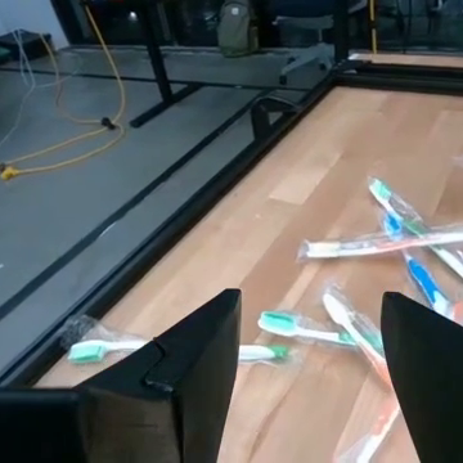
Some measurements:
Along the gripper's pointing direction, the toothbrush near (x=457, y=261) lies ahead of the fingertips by 0.256 m.
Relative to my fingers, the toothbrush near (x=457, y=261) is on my right.
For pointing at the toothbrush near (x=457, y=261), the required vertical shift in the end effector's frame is down.
